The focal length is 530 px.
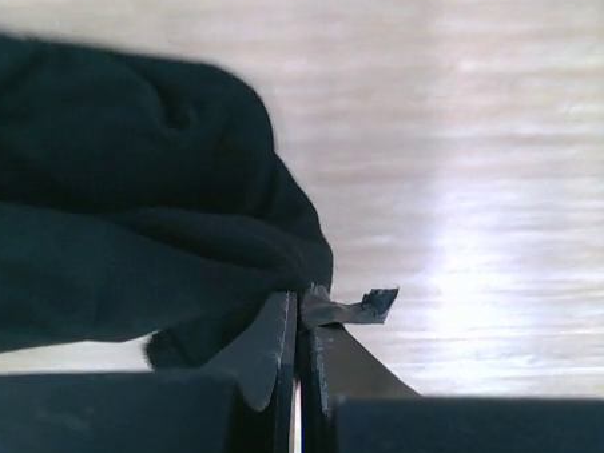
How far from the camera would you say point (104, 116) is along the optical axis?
10.19 inches

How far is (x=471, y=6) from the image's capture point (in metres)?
0.271

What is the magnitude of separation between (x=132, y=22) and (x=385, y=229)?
0.568 ft

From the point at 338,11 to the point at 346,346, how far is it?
0.221 m

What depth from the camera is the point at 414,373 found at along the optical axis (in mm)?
284

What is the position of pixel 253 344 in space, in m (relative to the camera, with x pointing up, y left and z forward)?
(-0.022, 0.009, 0.096)

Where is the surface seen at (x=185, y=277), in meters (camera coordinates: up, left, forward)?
(-0.022, 0.050, 0.223)

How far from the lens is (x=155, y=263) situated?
224 millimetres

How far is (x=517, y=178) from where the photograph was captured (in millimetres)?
275

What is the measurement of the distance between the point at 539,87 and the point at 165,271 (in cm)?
21.0

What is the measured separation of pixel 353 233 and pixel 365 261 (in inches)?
0.65

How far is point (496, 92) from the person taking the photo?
27.3 centimetres

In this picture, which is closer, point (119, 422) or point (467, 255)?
point (119, 422)

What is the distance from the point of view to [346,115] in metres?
0.277

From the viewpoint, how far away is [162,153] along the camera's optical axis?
26.2 cm

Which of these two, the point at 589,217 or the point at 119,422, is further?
the point at 589,217

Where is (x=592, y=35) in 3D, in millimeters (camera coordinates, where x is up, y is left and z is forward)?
(99, -151, 269)

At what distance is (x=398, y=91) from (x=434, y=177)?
0.049 m

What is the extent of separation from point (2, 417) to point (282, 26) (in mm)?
269

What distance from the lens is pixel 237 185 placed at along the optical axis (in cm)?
27.1
